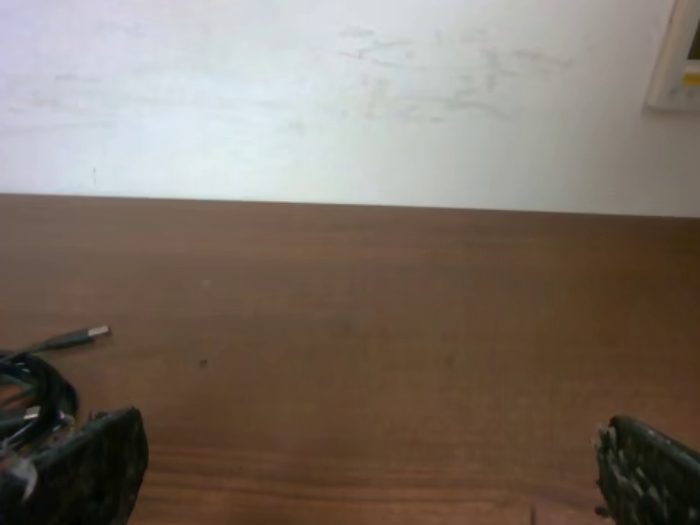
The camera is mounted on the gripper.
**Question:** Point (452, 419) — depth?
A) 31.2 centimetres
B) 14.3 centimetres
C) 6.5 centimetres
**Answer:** A) 31.2 centimetres

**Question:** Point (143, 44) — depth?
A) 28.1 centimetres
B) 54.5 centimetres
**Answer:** B) 54.5 centimetres

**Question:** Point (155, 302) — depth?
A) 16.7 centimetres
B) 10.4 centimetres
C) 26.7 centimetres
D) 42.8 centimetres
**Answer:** D) 42.8 centimetres

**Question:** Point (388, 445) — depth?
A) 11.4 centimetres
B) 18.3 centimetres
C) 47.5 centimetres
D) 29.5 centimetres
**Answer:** D) 29.5 centimetres

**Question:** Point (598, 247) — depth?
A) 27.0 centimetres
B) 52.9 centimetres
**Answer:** B) 52.9 centimetres

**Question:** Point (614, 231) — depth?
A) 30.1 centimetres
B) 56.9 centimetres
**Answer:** B) 56.9 centimetres

